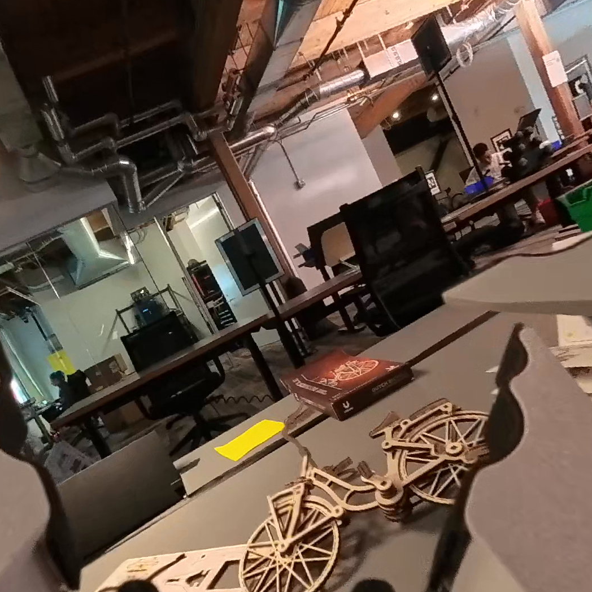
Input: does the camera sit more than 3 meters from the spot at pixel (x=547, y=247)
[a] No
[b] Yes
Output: b
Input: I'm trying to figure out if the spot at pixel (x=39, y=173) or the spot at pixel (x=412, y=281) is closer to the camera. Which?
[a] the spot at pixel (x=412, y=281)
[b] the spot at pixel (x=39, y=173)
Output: a
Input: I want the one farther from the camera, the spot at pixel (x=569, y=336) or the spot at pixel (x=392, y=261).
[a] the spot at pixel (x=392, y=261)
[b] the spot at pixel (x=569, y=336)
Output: a
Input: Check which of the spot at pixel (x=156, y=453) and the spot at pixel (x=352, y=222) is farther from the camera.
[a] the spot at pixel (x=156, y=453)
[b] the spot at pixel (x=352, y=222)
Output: b
